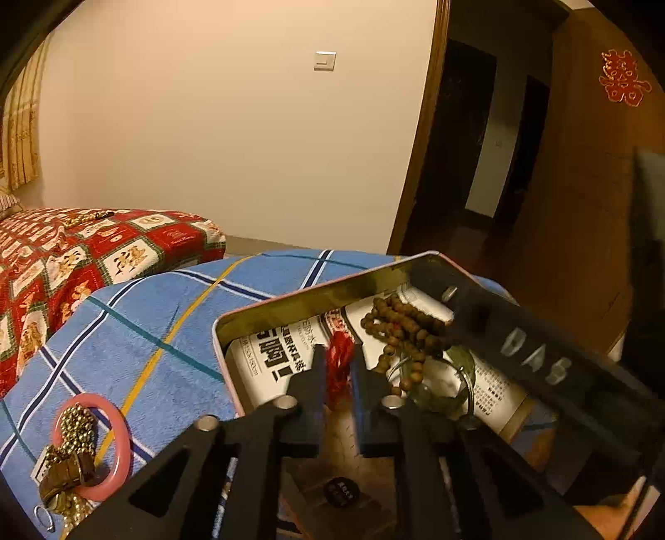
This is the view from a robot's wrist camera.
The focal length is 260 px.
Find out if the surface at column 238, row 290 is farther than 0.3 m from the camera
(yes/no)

No.

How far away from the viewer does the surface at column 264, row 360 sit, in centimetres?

About 16.3 cm.

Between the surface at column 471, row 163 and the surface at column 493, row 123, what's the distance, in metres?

About 0.567 m.

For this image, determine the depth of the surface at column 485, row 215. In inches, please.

About 103.2 in.

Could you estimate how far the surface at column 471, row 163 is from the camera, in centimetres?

About 228.3 cm.

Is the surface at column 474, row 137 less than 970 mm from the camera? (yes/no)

No.

